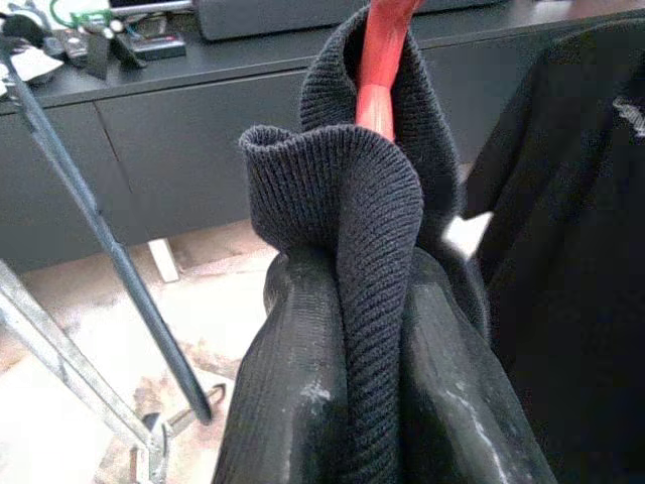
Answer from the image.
The range from the camera to the black garment seen at [352, 304] is 6 centimetres.
Measured from the camera, the surface at [80, 303] sits behind the surface at [32, 26] by 26 centimetres.
The image puts the surface at [114, 347] at a depth of 94 centimetres.
